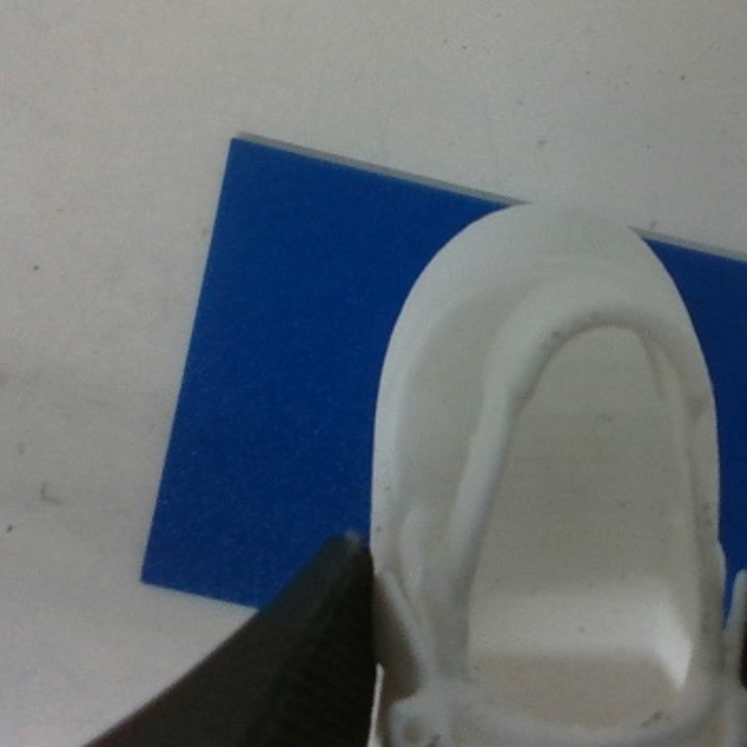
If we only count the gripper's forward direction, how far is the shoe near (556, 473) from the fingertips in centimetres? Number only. 3.6
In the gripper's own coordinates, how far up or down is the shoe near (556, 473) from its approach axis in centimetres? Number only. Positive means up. 0.4
